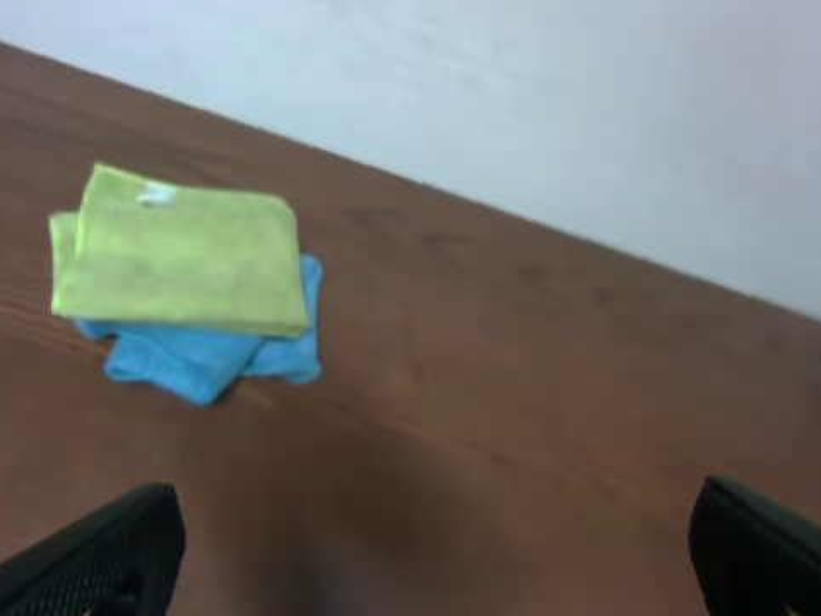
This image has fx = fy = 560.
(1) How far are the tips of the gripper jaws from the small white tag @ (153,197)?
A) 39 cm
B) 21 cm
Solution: A
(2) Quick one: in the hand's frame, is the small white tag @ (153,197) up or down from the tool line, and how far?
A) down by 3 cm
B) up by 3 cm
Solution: A
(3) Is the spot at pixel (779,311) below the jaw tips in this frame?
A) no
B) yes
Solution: A
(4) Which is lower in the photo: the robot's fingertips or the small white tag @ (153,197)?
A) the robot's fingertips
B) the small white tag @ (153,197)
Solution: A
